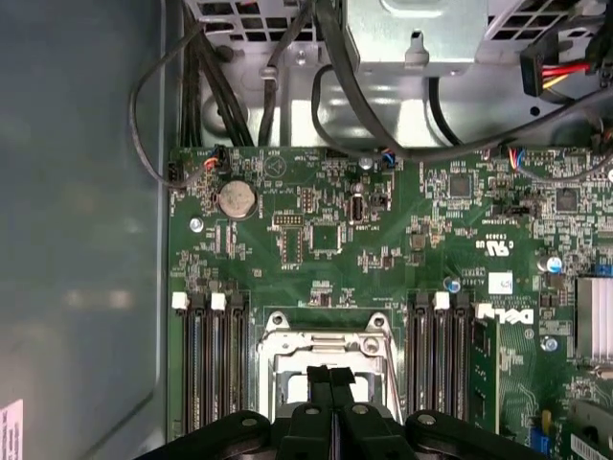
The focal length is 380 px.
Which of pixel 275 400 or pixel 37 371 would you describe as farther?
pixel 275 400

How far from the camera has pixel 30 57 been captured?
0.110 meters

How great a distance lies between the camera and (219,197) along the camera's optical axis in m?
0.207

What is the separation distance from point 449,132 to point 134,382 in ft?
0.685

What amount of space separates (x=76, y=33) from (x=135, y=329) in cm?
12.7

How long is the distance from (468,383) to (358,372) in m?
0.059

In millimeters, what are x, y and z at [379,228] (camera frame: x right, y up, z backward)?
(41, 3, -210)

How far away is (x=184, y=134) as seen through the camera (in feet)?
0.740

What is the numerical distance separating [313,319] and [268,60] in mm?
156

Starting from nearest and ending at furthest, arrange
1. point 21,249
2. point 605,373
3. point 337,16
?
point 21,249, point 337,16, point 605,373

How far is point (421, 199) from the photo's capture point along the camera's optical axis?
209 millimetres

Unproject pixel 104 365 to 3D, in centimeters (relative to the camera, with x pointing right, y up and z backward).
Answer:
(-8.4, -5.4, -15.6)

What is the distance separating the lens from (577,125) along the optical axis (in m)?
0.220

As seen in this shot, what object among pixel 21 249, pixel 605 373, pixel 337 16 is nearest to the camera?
pixel 21 249

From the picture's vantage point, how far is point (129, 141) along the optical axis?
0.175 metres

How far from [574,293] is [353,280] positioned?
0.396 ft

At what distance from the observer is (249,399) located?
0.689 feet

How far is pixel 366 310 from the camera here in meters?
0.209

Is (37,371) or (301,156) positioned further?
(301,156)

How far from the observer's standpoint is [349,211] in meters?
0.208

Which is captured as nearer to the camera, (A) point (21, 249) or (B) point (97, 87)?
(A) point (21, 249)

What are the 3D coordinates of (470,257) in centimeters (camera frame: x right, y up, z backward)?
(9.0, -1.2, -20.8)

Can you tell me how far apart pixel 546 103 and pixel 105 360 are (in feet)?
0.873
